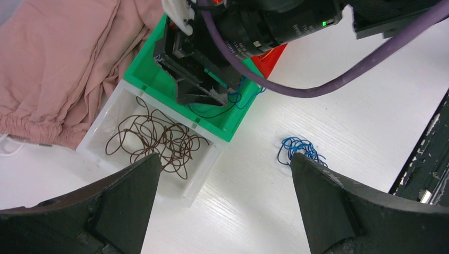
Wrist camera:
[request] Sideways distance, fingertips to the pink cloth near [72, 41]? In cm, please. Number only. Use signs: + is right.
[reply] -23.2
[request] How far does the TCP still need to travel forward to reach the level of the pink cloth? In cm, please. Number only.
[reply] 24.0
